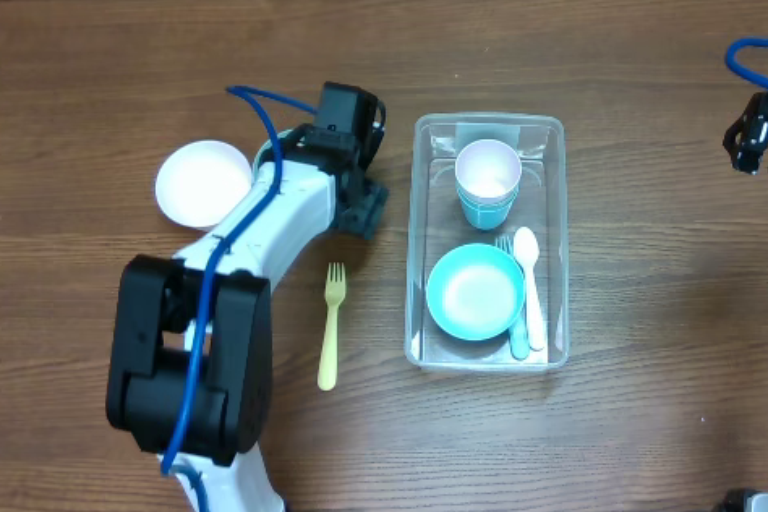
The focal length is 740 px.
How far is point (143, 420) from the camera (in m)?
0.483
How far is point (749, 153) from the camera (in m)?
0.630
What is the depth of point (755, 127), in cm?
62.2
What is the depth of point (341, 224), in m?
0.843
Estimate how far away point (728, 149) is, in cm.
67.8
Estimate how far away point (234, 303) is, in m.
0.470
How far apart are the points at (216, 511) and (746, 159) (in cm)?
52.2
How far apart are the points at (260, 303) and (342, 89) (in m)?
0.311
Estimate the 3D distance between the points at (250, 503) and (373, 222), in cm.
35.9
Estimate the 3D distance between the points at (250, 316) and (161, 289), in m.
0.061
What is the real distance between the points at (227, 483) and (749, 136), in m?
0.500
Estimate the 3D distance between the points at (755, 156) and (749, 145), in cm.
1.5
